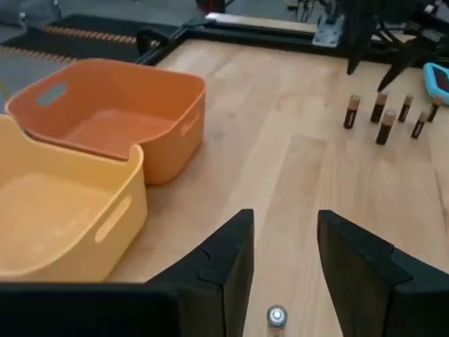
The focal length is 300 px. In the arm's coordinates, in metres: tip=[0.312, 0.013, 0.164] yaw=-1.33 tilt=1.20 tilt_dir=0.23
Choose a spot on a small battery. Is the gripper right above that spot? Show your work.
Small battery: at (280, 317)
Going straight down, the gripper lands: below the picture
Offset right in the picture ≈ 0.004 m
Offset up in the picture ≈ 0.024 m
Picture right, in the arm's axes = (cos(yaw), sin(yaw)) = (cos(-1.33), sin(-1.33)) = (0.238, -0.971)
Picture up, in the arm's axes = (-sin(yaw), cos(yaw)) = (0.971, 0.238)
Move = offset right · picture right + offset up · picture up = 0.004 · (0.238, -0.971) + 0.024 · (0.971, 0.238) = (0.024, 0.002) m
Target = tip + move = (0.312, 0.013) + (0.024, 0.002) = (0.336, 0.015) m
Length of the move = √(0.024² + 0.002²) = 0.024 m
Lined up (within 0.02 m)? 0.024 ≥ 0.02, so no
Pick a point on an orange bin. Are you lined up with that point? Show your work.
Orange bin: at (107, 106)
Going straight down, the gripper lands: below the picture
Offset right in the picture ≈ -0.237 m
Offset up in the picture ≈ 0.329 m
Picture right, in the arm's axes = (cos(yaw), sin(yaw)) = (cos(-1.33), sin(-1.33)) = (0.238, -0.971)
Picture up, in the arm's axes = (-sin(yaw), cos(yaw)) = (0.971, 0.238)
Move = offset right · picture right + offset up · picture up = -0.237 · (0.238, -0.971) + 0.329 · (0.971, 0.238) = (0.263, 0.308) m
Target = tip + move = (0.312, 0.013) + (0.263, 0.308) = (0.575, 0.321) m
Length of the move = √(0.263² + 0.308²) = 0.405 m
Lined up (within 0.02 m)? 0.405 ≥ 0.02, so no
